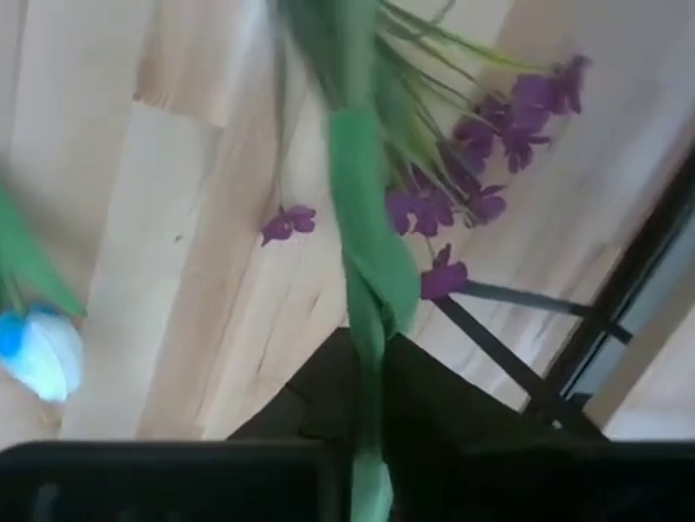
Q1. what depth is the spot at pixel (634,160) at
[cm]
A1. Roughly 36.6 cm.

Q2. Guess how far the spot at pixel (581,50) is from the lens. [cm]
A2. I'd estimate 29.8 cm.

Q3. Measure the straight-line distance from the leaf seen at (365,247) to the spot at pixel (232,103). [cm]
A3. Straight line: 17.0 cm.

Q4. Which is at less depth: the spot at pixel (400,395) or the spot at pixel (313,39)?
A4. That's the spot at pixel (400,395).

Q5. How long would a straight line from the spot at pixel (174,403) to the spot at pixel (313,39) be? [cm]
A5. About 22.9 cm.

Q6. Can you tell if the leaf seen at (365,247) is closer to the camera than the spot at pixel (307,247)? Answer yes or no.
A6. yes

